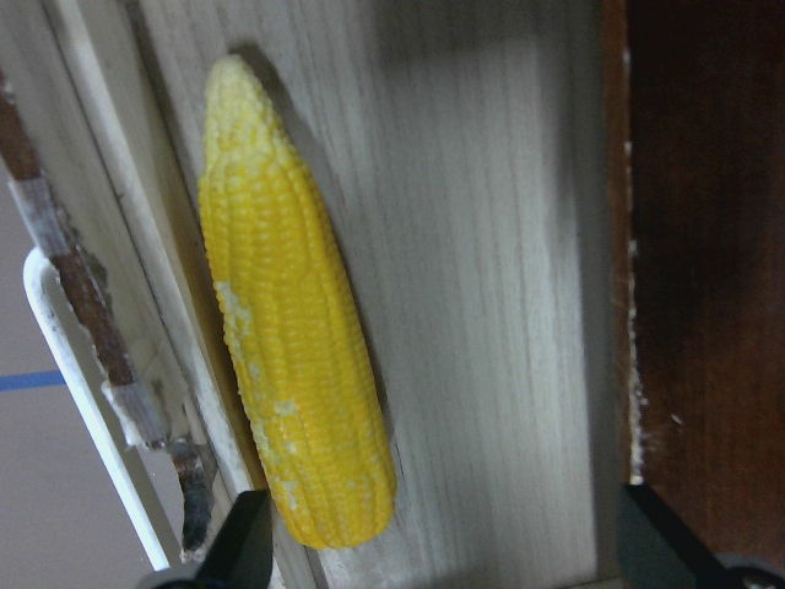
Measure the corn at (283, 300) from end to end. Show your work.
True size ~ 17.7 cm
Edges: (217, 62), (351, 545)
Size in pixels = sqrt((351 - 217)**2 + (545 - 62)**2) = 501 px
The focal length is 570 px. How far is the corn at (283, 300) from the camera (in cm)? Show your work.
Distance = focal length * true size / size in pixels = 570 * 17.7 / 501 = 20.1 cm
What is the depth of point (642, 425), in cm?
18.4
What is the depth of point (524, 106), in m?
0.200
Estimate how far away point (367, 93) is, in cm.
19.2
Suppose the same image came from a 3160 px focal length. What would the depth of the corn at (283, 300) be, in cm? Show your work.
Distance = focal length * true size / size in pixels = 3160 * 17.7 / 501 = 111.6 cm
